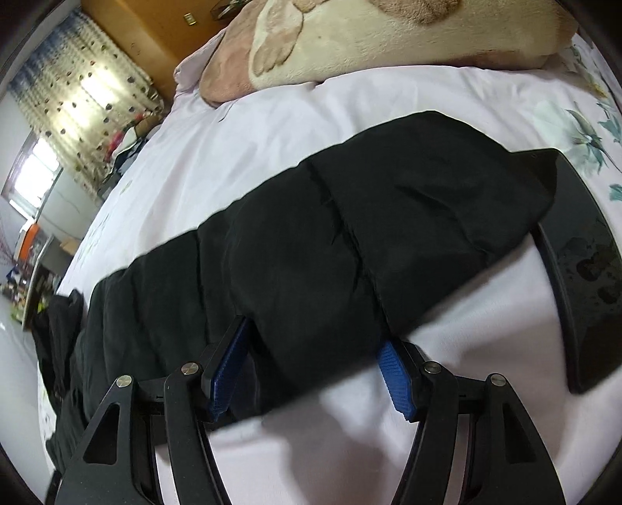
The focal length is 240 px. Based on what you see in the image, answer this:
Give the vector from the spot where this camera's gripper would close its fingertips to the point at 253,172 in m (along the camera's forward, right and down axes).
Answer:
(0.076, -0.052, -0.117)

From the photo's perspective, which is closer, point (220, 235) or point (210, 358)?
point (210, 358)

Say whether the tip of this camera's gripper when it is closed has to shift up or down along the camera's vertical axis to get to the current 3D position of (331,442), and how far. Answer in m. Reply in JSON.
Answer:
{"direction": "down", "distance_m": 0.044}

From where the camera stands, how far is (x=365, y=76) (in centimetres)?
18.5

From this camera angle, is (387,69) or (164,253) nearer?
(164,253)

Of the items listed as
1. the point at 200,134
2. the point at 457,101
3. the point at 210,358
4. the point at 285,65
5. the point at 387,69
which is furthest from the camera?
the point at 200,134

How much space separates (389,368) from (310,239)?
0.068 m

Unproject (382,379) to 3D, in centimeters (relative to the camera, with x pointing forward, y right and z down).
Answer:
(9.0, 3.2, 5.1)

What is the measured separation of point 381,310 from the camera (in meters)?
0.094

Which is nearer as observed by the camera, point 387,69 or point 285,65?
point 387,69

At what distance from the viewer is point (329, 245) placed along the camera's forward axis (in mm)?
109

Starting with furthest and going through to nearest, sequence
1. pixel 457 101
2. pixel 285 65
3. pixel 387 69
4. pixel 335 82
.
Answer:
pixel 285 65, pixel 335 82, pixel 387 69, pixel 457 101

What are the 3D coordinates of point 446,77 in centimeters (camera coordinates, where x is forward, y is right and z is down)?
(13.5, 12.0, -15.8)

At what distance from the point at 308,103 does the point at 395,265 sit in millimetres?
208

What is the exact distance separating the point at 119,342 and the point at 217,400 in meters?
0.115

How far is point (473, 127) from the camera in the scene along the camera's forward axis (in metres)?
0.102

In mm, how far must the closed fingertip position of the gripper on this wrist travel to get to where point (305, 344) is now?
33

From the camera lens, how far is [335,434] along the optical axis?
0.085m

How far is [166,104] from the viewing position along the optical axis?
1.297 m

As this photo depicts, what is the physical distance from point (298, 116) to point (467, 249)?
0.203m

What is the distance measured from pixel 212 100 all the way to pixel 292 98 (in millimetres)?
368

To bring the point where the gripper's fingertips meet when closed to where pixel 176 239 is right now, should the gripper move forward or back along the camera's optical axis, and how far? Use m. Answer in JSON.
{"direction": "forward", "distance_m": 0.026}

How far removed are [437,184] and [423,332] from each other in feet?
0.226

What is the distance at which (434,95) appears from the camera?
0.442ft

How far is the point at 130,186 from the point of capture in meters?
0.531

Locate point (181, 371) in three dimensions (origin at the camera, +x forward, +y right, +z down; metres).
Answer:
(0.068, -0.044, 0.039)

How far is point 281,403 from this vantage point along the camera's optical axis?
0.101 metres
